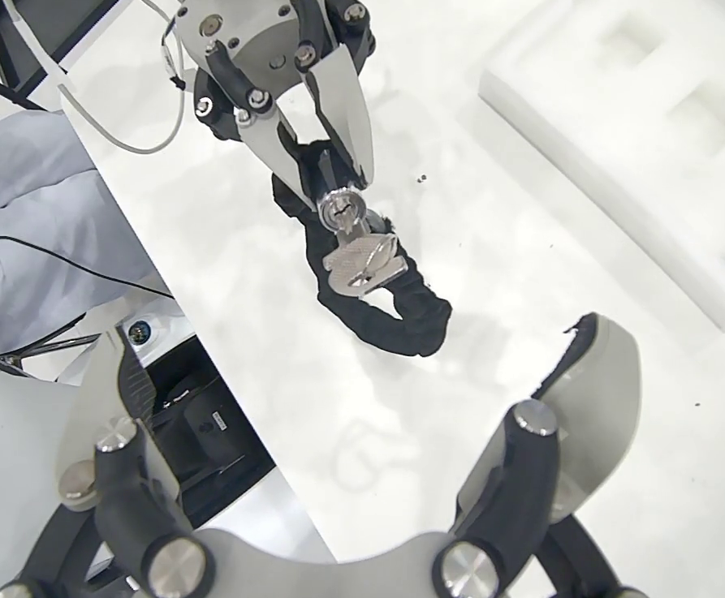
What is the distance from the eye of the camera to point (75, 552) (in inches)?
2.68

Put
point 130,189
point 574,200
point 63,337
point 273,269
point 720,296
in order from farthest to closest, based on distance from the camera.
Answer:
1. point 63,337
2. point 130,189
3. point 273,269
4. point 574,200
5. point 720,296

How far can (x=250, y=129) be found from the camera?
0.562 feet

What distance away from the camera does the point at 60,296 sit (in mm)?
622

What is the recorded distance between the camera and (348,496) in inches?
14.68

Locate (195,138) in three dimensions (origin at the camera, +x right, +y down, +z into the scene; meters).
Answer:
(-0.202, -0.193, 0.449)

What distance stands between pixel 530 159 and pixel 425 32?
0.177 m

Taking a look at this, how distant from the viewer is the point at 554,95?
0.334m

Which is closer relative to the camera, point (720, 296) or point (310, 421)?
point (720, 296)

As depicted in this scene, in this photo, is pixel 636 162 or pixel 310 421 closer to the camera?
pixel 636 162

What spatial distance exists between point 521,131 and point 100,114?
0.518 metres

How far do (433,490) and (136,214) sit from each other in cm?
45.4

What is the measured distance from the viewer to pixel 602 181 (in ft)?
1.059

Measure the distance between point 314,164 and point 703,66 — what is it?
367mm

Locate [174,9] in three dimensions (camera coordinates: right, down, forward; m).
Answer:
(-0.244, -0.376, 0.474)

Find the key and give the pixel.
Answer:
(364, 262)

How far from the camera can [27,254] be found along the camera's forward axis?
0.589 m

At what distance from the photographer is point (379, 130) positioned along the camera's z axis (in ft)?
1.324
